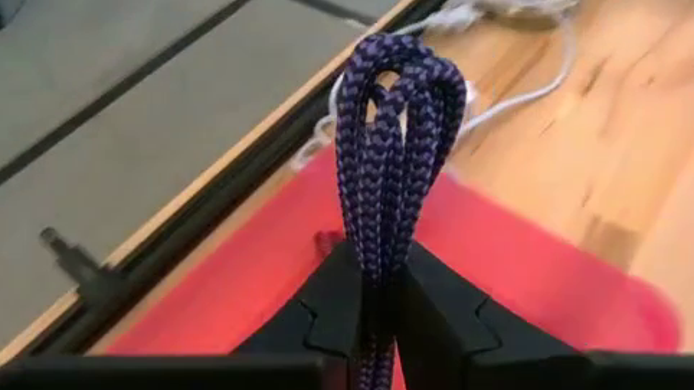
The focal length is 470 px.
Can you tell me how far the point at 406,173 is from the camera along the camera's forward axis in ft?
0.29

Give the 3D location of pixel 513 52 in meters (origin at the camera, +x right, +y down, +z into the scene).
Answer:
(0.144, -0.124, 0.403)

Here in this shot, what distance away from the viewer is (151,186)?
1.55 m

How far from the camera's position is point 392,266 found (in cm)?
9.4

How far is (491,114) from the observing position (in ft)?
1.17

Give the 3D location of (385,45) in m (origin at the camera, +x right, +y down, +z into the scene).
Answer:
(0.007, -0.027, 0.083)

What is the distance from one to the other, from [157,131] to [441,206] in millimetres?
1629

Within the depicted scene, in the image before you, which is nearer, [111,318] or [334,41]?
[111,318]

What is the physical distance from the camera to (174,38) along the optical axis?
200.9 centimetres

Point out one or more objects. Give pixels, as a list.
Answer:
- bundled purple braided cable (396,107)

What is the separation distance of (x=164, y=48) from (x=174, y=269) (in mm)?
1928

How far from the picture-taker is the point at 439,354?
0.07 metres

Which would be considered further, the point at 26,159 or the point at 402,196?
the point at 26,159

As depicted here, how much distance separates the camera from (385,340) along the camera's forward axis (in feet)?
0.33

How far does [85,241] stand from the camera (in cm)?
146.2

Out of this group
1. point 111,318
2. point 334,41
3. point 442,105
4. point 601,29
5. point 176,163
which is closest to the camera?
point 442,105

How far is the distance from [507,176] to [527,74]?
109 mm

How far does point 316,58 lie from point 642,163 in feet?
5.32
